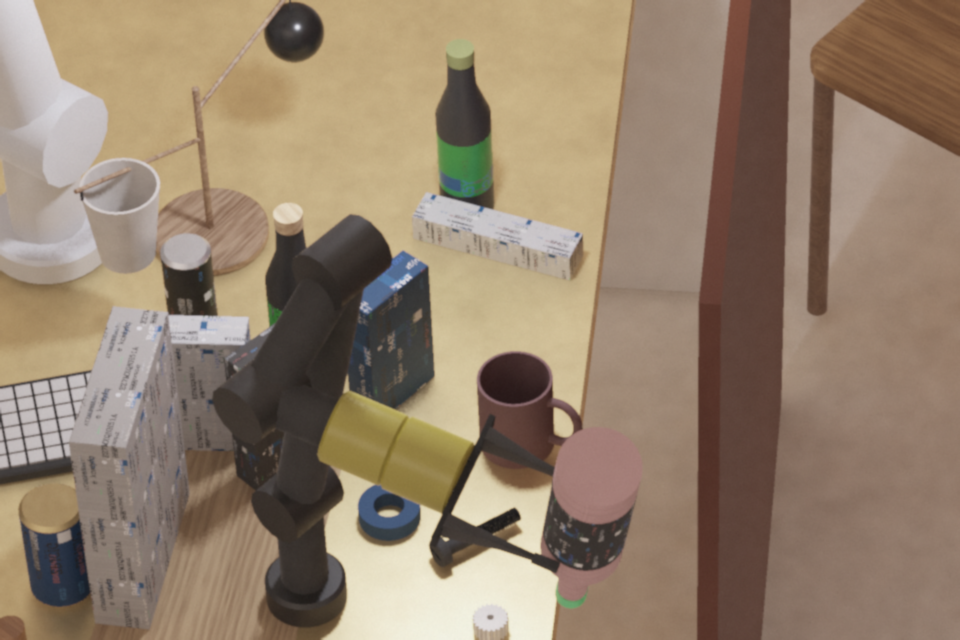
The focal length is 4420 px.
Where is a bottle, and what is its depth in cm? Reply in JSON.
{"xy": [590, 509], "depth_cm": 387.4}
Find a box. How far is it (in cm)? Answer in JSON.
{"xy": [498, 236], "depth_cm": 476.4}
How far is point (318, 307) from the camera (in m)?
4.017
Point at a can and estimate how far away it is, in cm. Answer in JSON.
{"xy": [188, 276], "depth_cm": 461.9}
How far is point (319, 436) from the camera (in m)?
4.028
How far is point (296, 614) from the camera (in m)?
4.418
